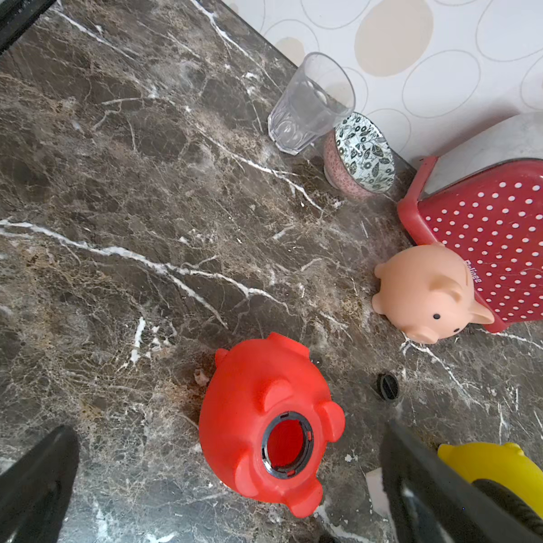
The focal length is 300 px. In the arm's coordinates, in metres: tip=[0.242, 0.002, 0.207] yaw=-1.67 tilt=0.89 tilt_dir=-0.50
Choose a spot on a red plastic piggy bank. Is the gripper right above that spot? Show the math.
Red plastic piggy bank: at (269, 421)
Spot straight below the gripper: (127, 404)
Offset right in the image ≈ 0.084 m
Offset up in the image ≈ -0.009 m
Image right, in the arm's axes = (cos(yaw), sin(yaw)) = (cos(-1.67), sin(-1.67)) = (-0.099, -0.995)
Image up, in the arm's axes = (-sin(yaw), cos(yaw)) = (0.995, -0.099)
Move = offset right × image right + offset up × image up = 0.084 × (-0.099, -0.995) + (-0.009) × (0.995, -0.099) = (-0.017, -0.083) m
Target = tip + move = (0.242, 0.002) + (-0.017, -0.083) = (0.225, -0.081) m
Length of the move = √((-0.017)² + (-0.083)²) = 0.085 m
Lined up (within 0.02 m)? 0.085 ≥ 0.02, so no
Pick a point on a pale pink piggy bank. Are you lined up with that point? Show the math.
Pale pink piggy bank: at (426, 300)
Spot straight below the gripper: (127, 404)
Offset right in the image ≈ 0.320 m
Offset up in the image ≈ 0.102 m
Image right, in the arm's axes = (cos(yaw), sin(yaw)) = (cos(-1.67), sin(-1.67)) = (-0.099, -0.995)
Image up, in the arm's axes = (-sin(yaw), cos(yaw)) = (0.995, -0.099)
Move = offset right × image right + offset up × image up = 0.320 × (-0.099, -0.995) + 0.102 × (0.995, -0.099) = (0.070, -0.328) m
Target = tip + move = (0.242, 0.002) + (0.070, -0.328) = (0.312, -0.326) m
Length of the move = √(0.070² + (-0.328)²) = 0.335 m
Lined up (within 0.02 m)? 0.335 ≥ 0.02, so no
